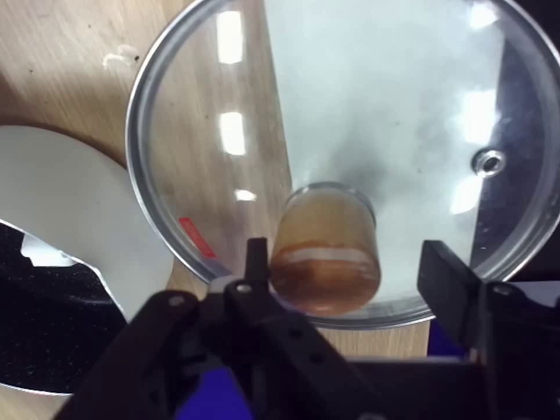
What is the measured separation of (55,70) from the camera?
0.775 feet

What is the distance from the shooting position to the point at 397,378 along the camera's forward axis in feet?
0.30

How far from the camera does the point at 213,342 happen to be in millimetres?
115

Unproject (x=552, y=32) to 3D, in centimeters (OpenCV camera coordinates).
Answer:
(50.9, -33.2, 81.5)

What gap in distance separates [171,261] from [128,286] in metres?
0.07

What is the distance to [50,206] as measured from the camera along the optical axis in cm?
21.1

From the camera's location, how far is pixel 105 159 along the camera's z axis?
26.4 cm

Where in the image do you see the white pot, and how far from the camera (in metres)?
(30, 157), 0.229 metres

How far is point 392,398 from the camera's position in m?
0.08

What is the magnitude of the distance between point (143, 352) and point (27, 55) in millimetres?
211

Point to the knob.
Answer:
(326, 256)

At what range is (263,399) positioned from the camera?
10.3 centimetres

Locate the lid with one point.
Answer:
[354, 140]

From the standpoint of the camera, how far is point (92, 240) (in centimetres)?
21.6

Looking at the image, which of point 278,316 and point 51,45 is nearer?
point 278,316

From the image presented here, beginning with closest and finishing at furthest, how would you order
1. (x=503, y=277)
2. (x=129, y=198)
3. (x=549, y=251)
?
(x=503, y=277), (x=129, y=198), (x=549, y=251)

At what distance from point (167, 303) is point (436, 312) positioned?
3.71 inches

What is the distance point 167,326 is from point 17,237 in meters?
0.27

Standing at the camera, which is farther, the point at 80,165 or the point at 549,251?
the point at 549,251

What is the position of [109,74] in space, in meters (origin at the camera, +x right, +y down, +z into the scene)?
(-0.094, -0.075, 0.234)
